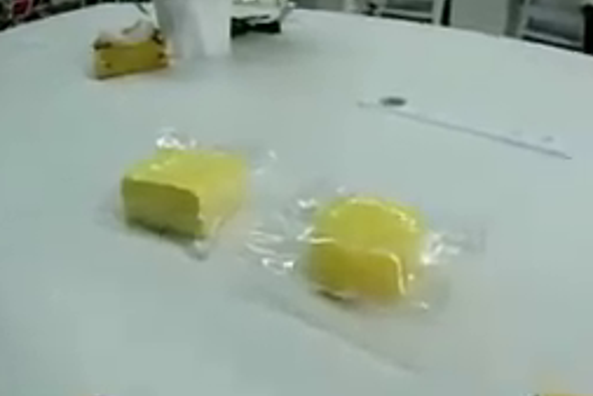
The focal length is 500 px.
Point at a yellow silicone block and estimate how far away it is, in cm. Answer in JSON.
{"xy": [179, 190], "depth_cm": 37.2}
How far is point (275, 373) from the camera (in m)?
0.265
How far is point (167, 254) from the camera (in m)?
0.365
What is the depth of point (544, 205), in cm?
41.5
